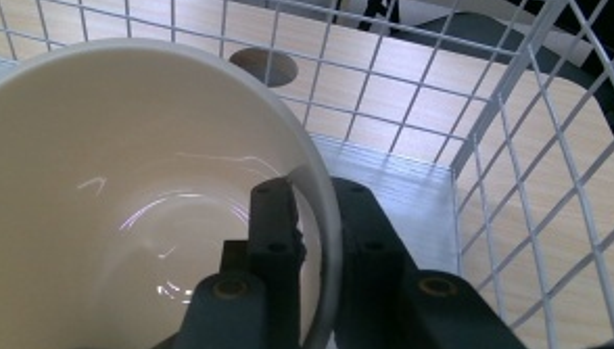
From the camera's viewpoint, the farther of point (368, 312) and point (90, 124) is point (90, 124).
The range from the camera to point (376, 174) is 10 inches.
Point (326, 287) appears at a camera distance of 3 inches.
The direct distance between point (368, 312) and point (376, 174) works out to 7 inches.
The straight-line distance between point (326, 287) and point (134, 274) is 4 inches.
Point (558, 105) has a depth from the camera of 14 inches.
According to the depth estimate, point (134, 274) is 6 inches from the camera.
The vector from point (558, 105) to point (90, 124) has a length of 14 inches.
